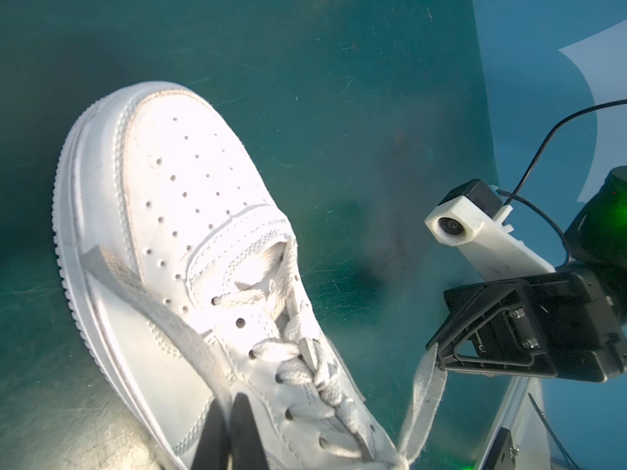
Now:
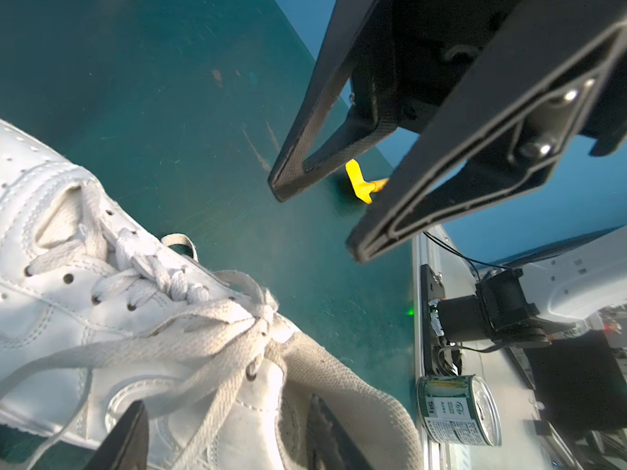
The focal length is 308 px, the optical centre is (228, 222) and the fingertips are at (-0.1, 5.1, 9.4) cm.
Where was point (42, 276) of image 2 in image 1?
[222, 309]
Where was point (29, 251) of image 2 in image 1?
[225, 285]
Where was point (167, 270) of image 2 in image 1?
[327, 366]
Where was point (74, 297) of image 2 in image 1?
[237, 341]
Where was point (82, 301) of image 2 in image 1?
[241, 349]
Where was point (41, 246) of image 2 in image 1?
[234, 284]
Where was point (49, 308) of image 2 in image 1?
[212, 339]
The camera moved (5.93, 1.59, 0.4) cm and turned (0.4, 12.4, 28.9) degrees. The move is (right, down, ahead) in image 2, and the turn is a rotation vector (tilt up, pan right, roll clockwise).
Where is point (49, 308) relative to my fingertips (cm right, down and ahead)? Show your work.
Match in image 1: (212, 339)
Lens distortion: small
Corrected for the turn = (212, 339) rotated by (-0.4, -12.4, -28.9) degrees = (207, 353)
Disparity in x = 207 - 49 = 158 px
Pixels from centre = 207 - 228 = -21 px
Depth = (focal length * move right - pixels from centre * move ahead) / disparity = (308 * 5.93 - (-21) * 0.4) / 158 = (1826.44 - (-8.4)) / 158 = 1834.84 / 158 = 11.6 cm
Right of the camera ≈ -6.7 cm
Down from the camera ≈ 3.0 cm
Offset = (right, down, depth) - fingertips = (-6.7, 3.0, 11.6) - (-0.1, 5.1, 9.4) = (-6.6, -2.1, 2.2) cm
Between the fingers? no
